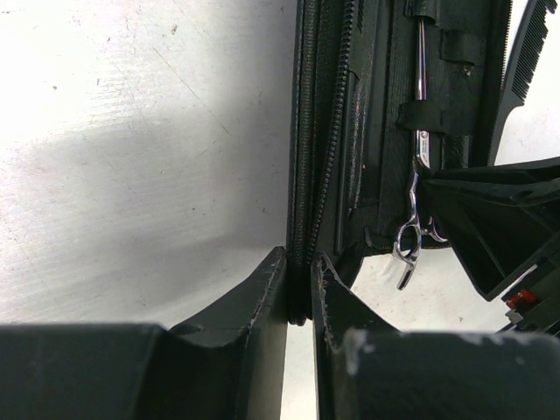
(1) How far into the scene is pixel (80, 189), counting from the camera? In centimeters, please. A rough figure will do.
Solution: Roughly 16 cm.
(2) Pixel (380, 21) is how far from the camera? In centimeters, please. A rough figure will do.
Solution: 21 cm.
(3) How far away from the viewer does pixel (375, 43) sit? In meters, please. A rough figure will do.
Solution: Maybe 0.21 m.
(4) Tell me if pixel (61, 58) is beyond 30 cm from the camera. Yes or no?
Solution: no
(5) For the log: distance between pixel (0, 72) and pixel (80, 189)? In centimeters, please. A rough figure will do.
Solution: Approximately 5 cm.
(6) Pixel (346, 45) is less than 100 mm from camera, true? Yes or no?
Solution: no
